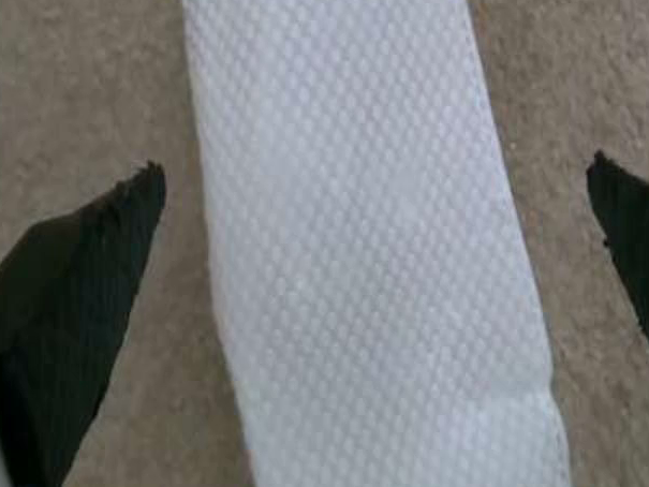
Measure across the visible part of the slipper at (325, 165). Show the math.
Physical size ≈ 9.8 cm
Opposite edges: (204, 188), (496, 134)
Apparent size = √((496 - 204)² + (188 - 134)²) = 297 px
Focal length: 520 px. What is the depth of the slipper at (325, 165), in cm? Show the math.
Distance = focal length × physical size / apparent size = 520 × 9.8 / 297 = 17.2 cm
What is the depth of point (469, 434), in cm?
16.6
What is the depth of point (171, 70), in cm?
17.5
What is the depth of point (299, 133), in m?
0.167
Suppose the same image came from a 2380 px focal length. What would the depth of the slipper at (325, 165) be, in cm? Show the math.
Distance = focal length × physical size / apparent size = 2380 × 9.8 / 297 = 78.5 cm
